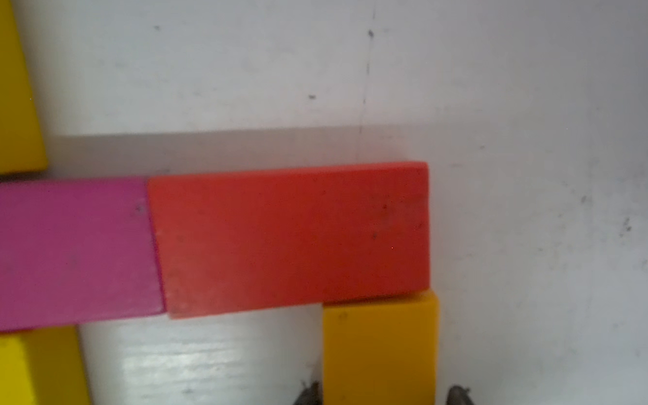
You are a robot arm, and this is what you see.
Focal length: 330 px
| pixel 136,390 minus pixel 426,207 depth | 2 centimeters. |
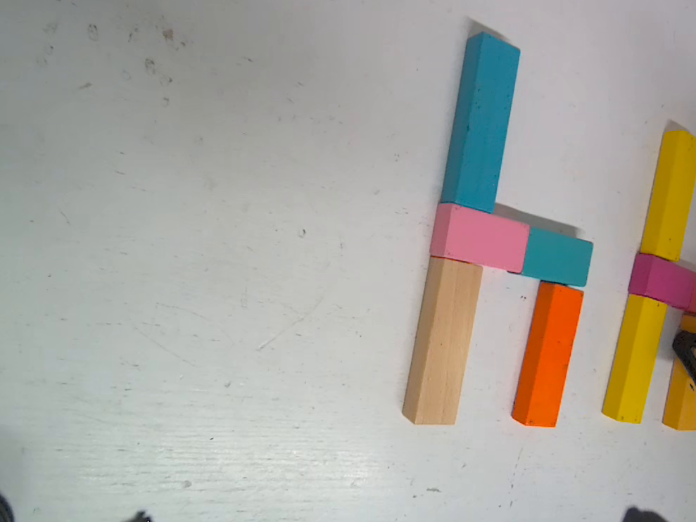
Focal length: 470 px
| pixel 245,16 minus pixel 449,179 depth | -4 centimeters. |
